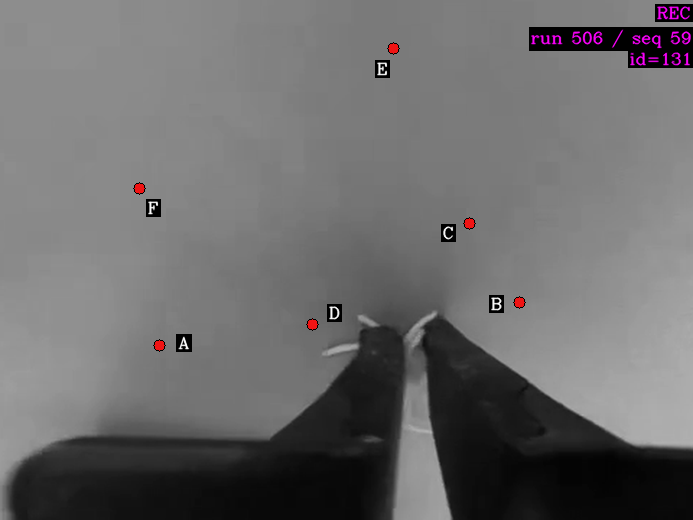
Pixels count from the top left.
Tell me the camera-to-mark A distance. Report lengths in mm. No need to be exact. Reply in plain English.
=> Approximately 112 millimeters.
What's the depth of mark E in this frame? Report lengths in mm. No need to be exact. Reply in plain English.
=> Roughly 73 millimeters from the viewpoint.
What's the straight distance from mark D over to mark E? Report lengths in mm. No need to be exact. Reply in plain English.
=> Roughly 59 millimeters.
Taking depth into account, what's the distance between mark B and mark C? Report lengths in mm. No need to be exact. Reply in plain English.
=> 23 millimeters
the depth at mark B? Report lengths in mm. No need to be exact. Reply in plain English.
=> Depth: 99 millimeters.
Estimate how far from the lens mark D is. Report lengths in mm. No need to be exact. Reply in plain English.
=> Estimated at 106 millimeters.
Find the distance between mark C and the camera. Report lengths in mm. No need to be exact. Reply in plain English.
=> That's 89 millimeters.
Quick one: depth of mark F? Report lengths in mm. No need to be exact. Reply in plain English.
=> Roughly 90 millimeters.
